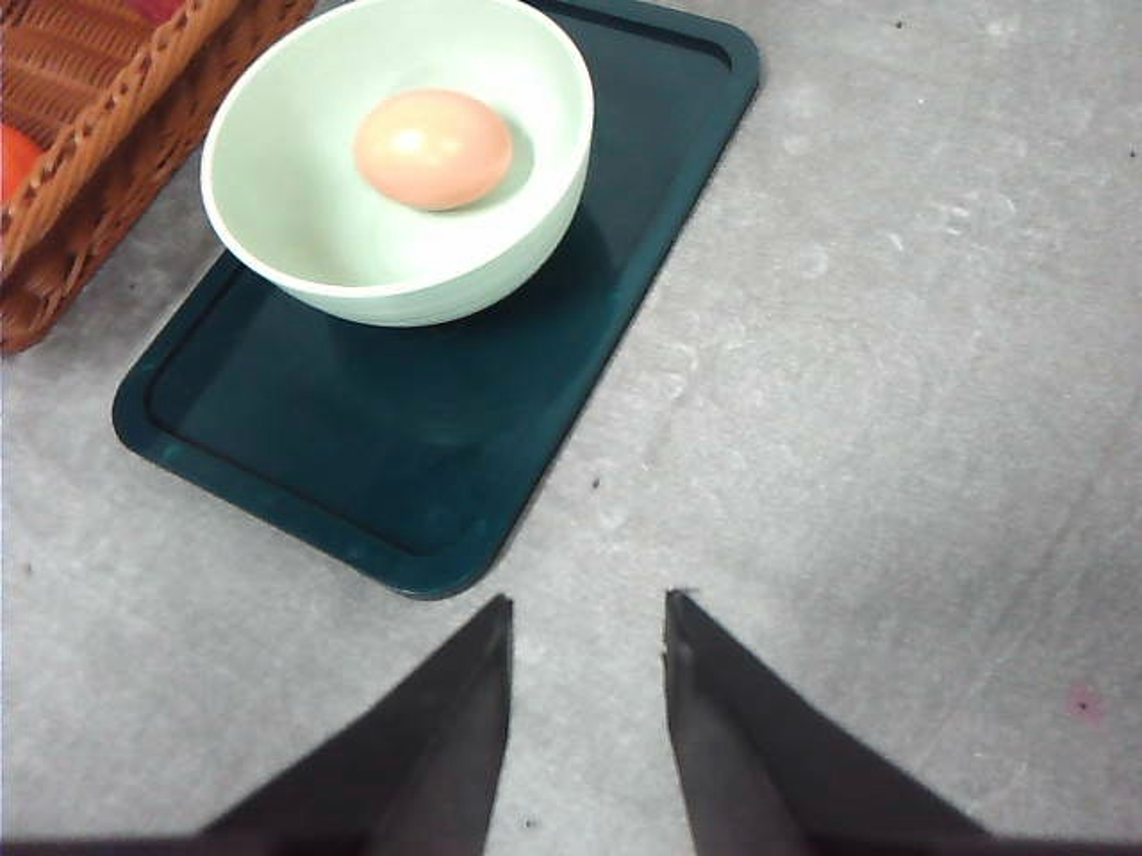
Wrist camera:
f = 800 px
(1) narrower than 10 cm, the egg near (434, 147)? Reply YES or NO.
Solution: YES
